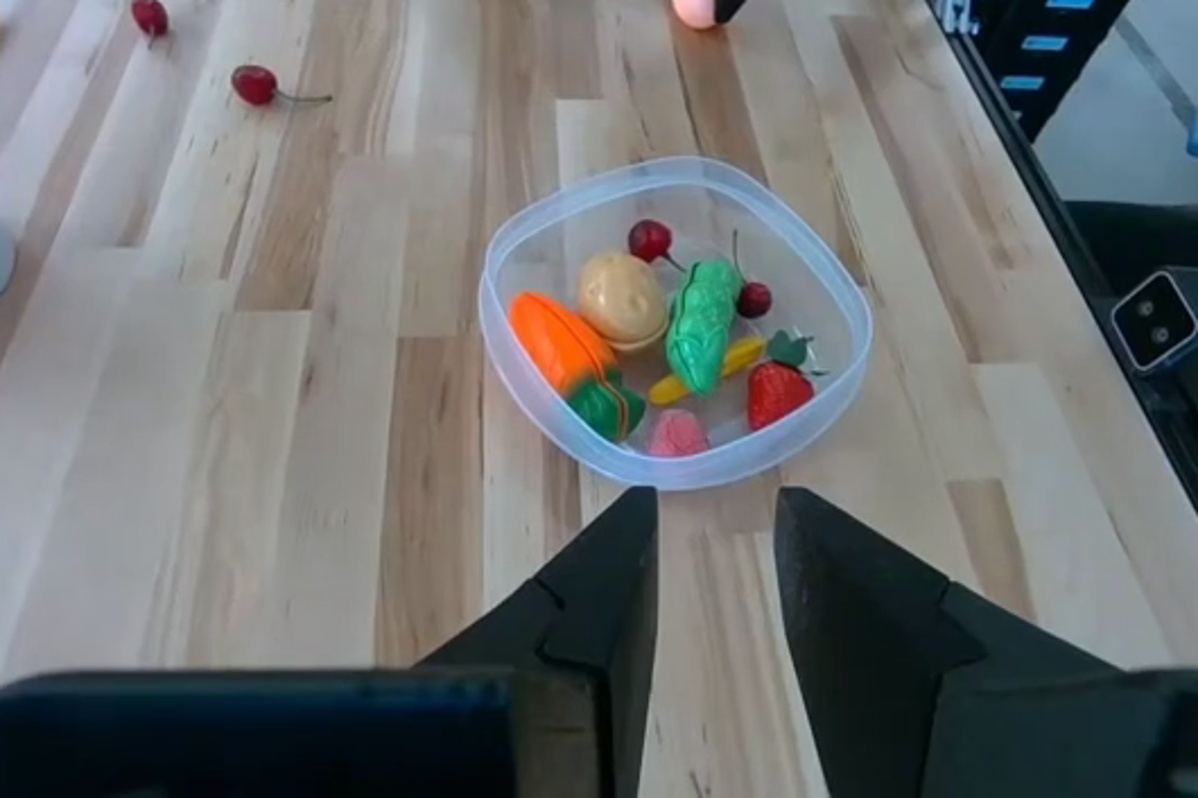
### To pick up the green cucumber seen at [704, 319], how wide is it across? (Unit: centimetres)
2.9 centimetres

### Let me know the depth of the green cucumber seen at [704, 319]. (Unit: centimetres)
35.0 centimetres

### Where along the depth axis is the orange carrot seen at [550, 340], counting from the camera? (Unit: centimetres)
33.6 centimetres

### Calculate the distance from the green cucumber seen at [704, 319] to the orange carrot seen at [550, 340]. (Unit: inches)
2.9 inches

